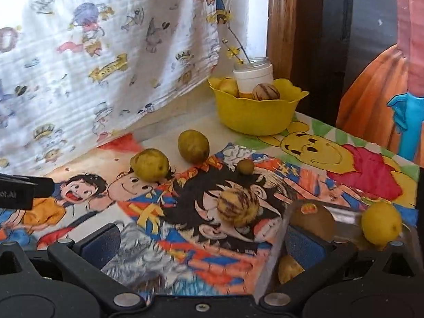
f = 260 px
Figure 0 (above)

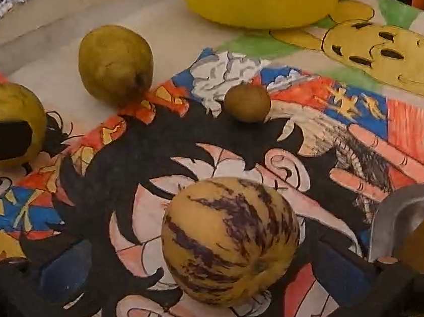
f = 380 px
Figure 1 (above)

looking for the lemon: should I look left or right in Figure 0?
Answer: right
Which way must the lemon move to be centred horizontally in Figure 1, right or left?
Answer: right
